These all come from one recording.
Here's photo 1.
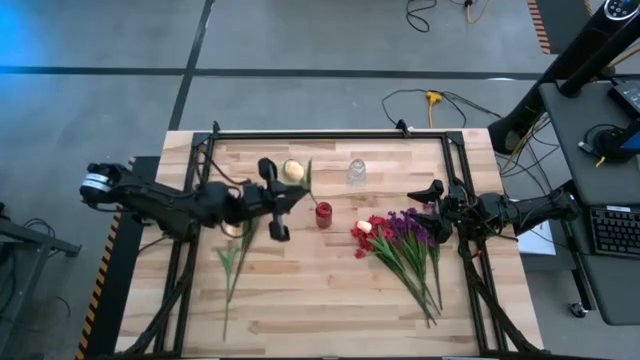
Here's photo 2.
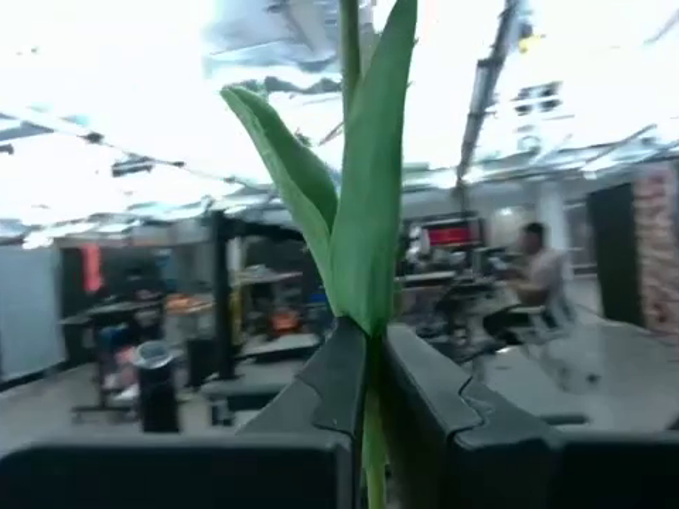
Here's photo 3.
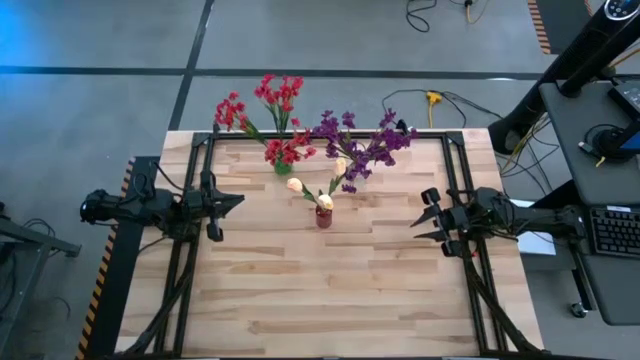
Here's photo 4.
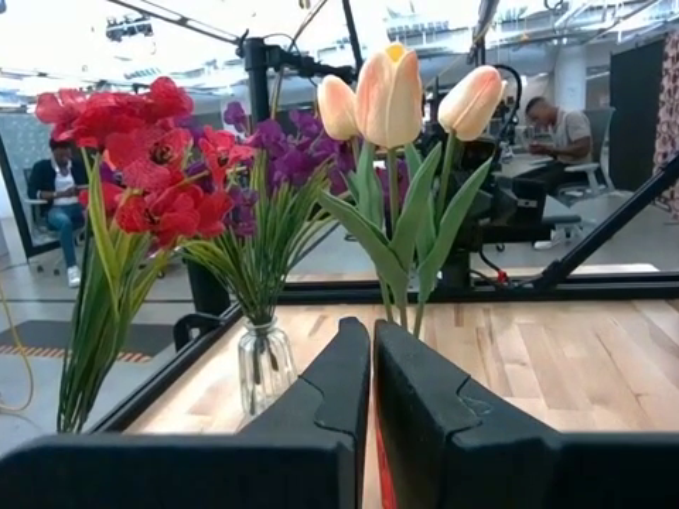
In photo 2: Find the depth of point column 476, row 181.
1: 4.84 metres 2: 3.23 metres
1
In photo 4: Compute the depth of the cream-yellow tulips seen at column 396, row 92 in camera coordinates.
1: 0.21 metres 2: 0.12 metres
1
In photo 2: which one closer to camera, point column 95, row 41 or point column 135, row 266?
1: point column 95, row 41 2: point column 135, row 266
1
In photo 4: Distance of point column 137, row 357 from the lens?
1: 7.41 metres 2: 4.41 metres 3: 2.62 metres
3
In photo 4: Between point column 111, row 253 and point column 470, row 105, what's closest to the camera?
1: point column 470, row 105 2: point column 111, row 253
2
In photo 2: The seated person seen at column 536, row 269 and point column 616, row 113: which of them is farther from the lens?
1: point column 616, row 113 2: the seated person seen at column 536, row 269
1
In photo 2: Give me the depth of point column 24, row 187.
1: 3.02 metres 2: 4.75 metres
2
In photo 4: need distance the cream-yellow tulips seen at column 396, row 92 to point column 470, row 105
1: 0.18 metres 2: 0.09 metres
2
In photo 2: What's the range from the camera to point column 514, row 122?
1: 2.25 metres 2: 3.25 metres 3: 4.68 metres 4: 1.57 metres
3
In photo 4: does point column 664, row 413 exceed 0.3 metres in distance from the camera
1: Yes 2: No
1
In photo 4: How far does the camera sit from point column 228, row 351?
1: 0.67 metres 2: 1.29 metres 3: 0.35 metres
1
